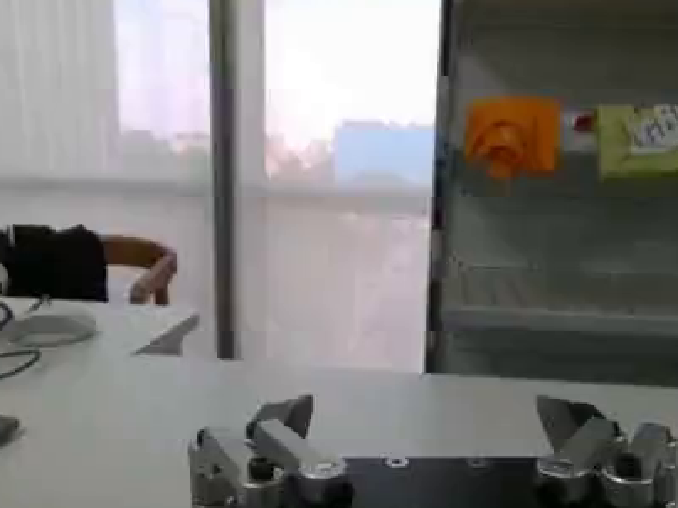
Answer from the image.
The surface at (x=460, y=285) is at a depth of 1.3 m.
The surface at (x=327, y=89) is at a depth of 1.8 m.
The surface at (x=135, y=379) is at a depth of 0.6 m.
